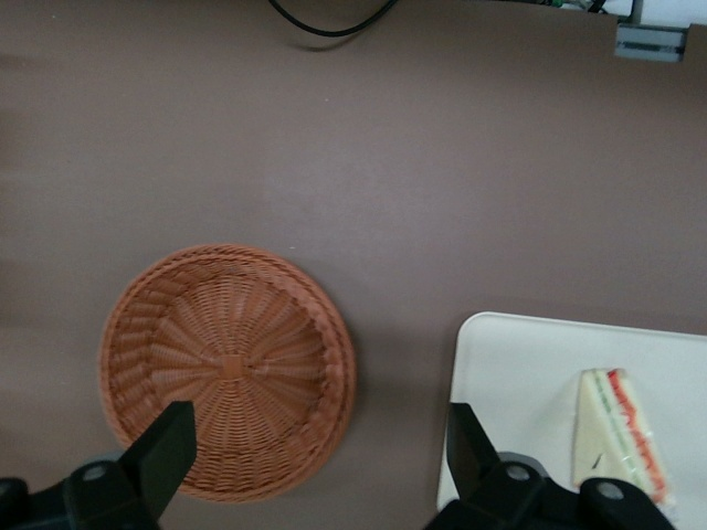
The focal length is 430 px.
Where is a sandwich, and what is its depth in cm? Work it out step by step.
Pixel: (619, 424)
Edges: (573, 436), (652, 436)
Size in pixels = 652 - 573 = 79 px
Physical size: about 8.9 cm
Distance = focal length * physical size / size in pixels = 430 * 8.9 / 79 = 48.4 cm
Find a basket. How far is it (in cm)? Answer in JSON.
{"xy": [227, 370], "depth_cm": 51.5}
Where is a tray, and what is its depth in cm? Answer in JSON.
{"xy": [519, 377], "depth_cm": 50.7}
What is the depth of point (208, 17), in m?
0.519
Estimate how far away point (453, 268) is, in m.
0.510
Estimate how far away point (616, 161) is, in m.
0.496
